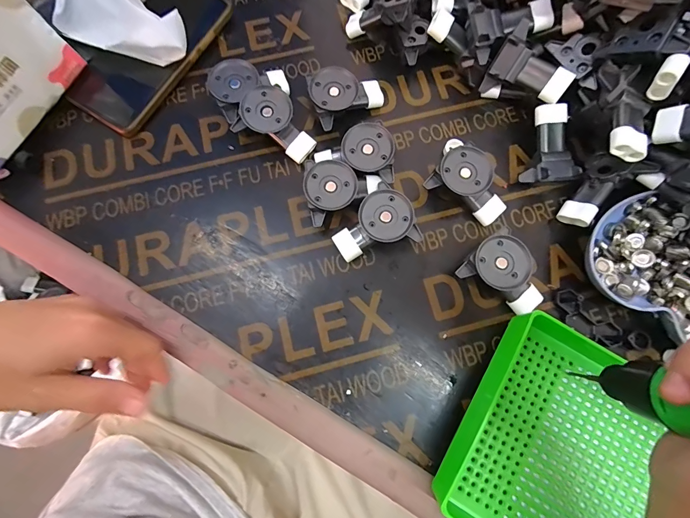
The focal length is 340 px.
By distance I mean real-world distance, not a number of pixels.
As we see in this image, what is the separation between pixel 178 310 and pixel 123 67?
0.253 metres

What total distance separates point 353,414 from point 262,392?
71 millimetres

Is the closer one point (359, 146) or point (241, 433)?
point (359, 146)

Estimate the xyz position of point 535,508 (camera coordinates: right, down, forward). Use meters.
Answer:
(0.133, 0.174, 0.235)

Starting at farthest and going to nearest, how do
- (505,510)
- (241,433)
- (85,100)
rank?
(241,433) > (85,100) > (505,510)

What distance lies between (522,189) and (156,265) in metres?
0.326

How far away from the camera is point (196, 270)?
0.281 m

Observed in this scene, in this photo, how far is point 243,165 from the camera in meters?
0.304

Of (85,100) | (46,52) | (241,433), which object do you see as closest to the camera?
(46,52)

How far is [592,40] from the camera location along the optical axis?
0.274 meters

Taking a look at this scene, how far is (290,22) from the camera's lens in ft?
1.106

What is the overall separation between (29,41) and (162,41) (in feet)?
0.319

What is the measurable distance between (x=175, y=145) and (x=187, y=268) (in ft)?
0.381

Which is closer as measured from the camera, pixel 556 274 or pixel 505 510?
pixel 505 510

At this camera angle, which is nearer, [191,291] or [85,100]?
[191,291]

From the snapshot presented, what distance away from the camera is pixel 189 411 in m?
0.422

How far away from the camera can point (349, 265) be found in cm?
28.4

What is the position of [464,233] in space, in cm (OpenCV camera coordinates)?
(10.3, -2.2, 29.2)

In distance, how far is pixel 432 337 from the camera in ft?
0.894

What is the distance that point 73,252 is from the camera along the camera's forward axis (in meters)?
0.281

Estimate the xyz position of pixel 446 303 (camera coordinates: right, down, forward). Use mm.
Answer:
(84, 37, 278)

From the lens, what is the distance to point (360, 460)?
0.807 ft

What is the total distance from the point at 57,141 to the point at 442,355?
386mm
